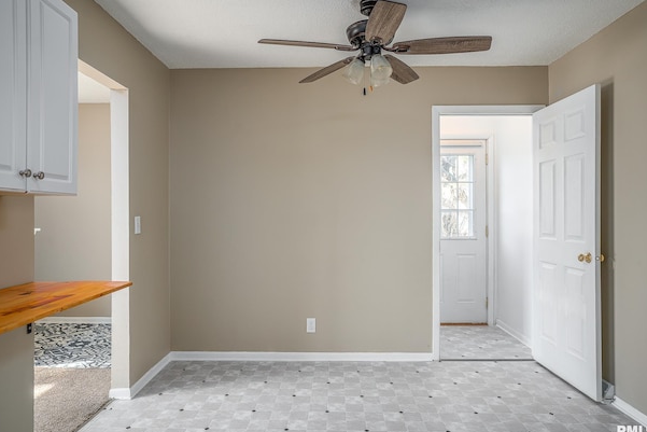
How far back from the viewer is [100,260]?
4765 millimetres

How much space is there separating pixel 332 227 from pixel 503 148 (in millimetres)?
2258

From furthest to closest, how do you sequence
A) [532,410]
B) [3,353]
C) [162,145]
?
[162,145] > [532,410] > [3,353]

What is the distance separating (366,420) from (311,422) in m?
0.34

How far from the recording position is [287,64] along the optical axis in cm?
350

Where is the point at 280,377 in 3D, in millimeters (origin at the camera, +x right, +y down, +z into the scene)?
(-331, 1238, 3212)

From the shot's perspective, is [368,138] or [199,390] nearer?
[199,390]

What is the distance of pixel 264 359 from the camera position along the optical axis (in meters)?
3.60

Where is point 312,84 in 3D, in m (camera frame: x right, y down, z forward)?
(-0.09, -1.14, 3.61)

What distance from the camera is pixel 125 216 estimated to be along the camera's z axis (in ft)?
9.50

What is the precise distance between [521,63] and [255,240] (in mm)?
2709

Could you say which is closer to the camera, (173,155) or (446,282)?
(173,155)

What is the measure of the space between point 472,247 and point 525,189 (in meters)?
1.02

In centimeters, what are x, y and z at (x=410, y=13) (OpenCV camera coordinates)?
(55, -127, 260)

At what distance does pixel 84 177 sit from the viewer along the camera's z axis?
477cm

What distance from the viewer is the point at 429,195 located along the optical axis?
141 inches

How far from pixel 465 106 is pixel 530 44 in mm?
666

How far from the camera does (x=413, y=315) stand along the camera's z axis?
11.8 ft

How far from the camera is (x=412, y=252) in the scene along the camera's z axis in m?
3.60

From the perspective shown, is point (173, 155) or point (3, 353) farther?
point (173, 155)

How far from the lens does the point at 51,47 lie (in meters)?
1.71

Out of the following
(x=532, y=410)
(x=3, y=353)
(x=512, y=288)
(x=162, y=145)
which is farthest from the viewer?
(x=512, y=288)

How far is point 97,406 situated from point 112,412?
145 millimetres
